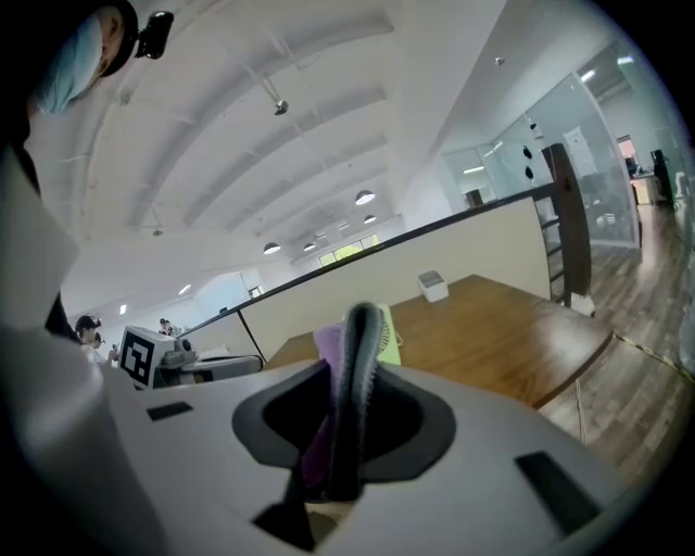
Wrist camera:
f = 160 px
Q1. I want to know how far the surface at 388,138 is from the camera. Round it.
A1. I'd say 3.14 m.

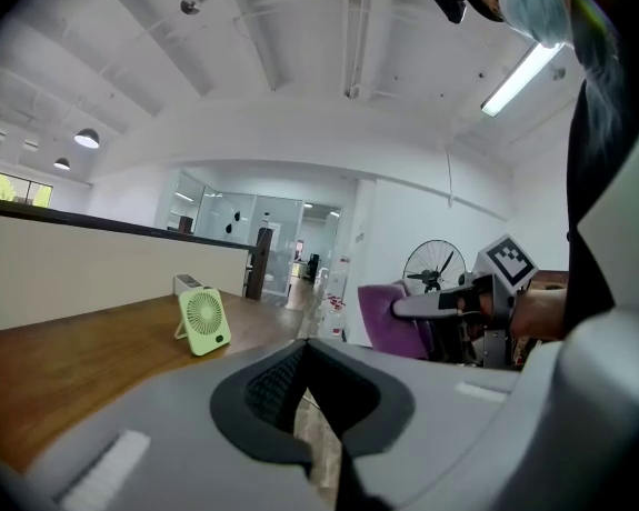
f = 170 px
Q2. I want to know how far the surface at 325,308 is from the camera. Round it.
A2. I'd say 2.23 m.

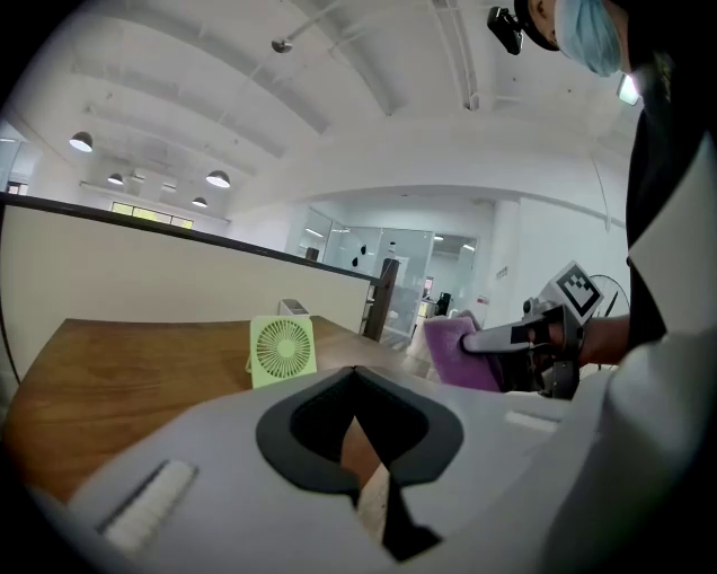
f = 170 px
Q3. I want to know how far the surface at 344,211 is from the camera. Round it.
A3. I'd say 4.50 m.

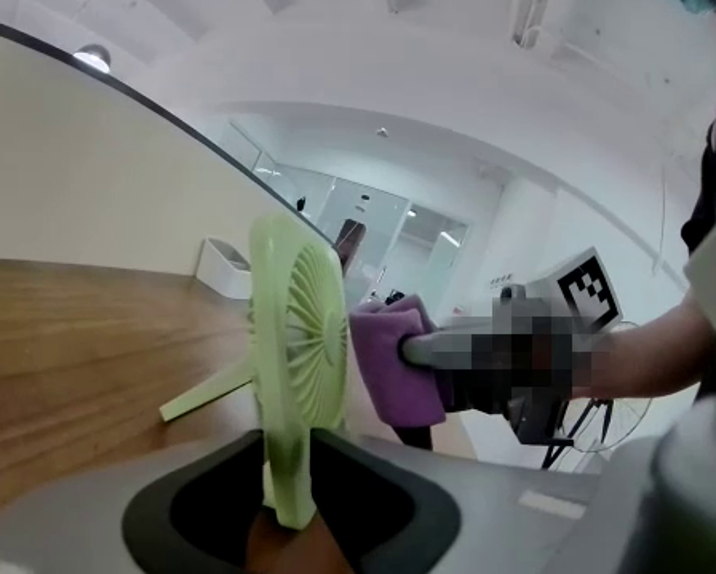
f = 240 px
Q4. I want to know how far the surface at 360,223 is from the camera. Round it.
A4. I'd say 1.83 m.

